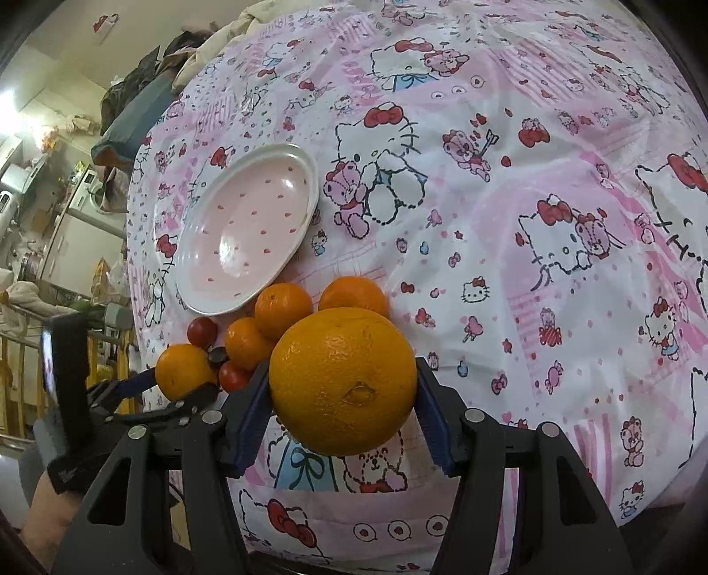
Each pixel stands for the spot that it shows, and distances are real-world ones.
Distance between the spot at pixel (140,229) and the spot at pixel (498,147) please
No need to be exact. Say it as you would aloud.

fifty-eight centimetres

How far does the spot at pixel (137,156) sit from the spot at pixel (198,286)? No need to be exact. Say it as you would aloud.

forty-two centimetres

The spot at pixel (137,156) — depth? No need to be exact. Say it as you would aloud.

forty centimetres

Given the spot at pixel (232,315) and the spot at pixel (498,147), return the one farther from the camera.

the spot at pixel (232,315)

